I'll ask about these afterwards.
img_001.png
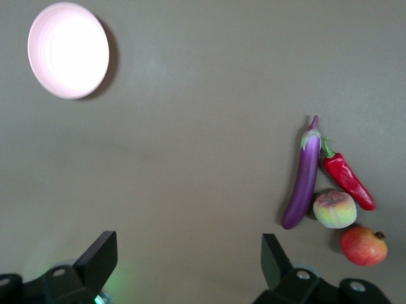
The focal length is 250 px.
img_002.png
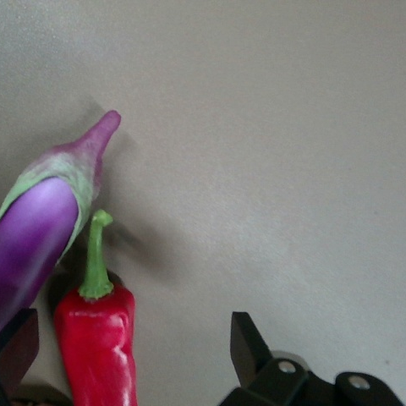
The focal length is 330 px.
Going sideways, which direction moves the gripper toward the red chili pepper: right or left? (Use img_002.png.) Left.
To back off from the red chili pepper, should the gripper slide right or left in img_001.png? Left.
